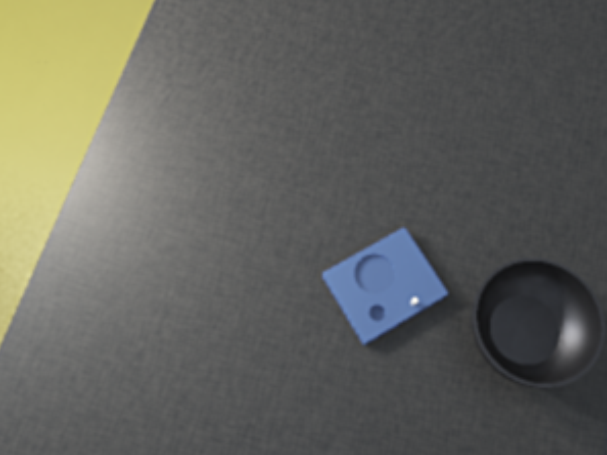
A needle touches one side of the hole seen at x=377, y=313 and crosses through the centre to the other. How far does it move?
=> about 0.017 m
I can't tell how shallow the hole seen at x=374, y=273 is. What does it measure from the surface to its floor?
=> about 0.004 m
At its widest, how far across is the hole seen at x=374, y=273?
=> about 0.042 m
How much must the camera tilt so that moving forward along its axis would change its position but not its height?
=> about 70 deg
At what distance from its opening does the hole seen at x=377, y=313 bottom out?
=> about 0.008 m
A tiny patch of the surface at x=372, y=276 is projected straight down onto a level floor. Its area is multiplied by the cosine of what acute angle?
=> about 0 deg
